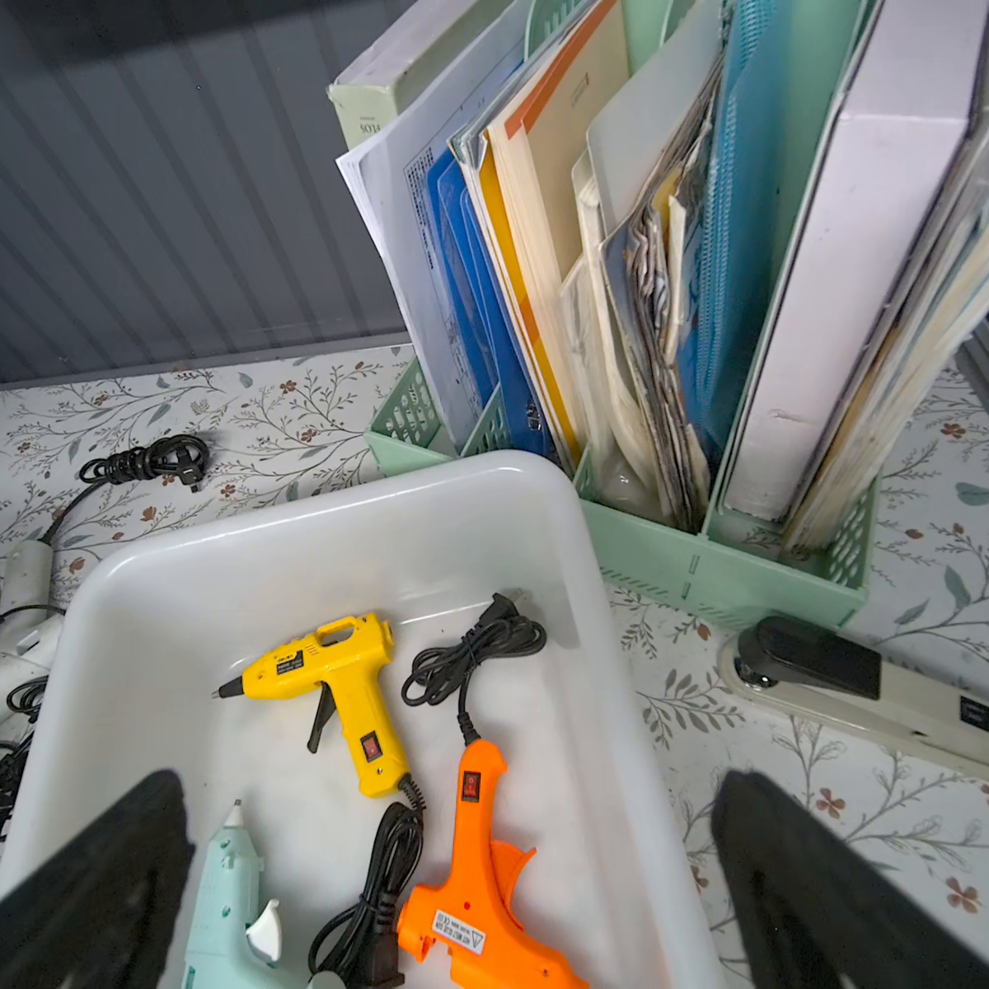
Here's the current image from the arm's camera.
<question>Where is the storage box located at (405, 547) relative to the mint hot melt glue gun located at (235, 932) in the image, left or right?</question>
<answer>right</answer>
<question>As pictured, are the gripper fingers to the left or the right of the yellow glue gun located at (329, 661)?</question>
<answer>right</answer>
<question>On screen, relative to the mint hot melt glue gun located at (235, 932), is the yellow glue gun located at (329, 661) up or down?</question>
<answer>up</answer>
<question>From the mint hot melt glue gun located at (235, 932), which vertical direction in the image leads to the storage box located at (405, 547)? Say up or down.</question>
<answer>up</answer>
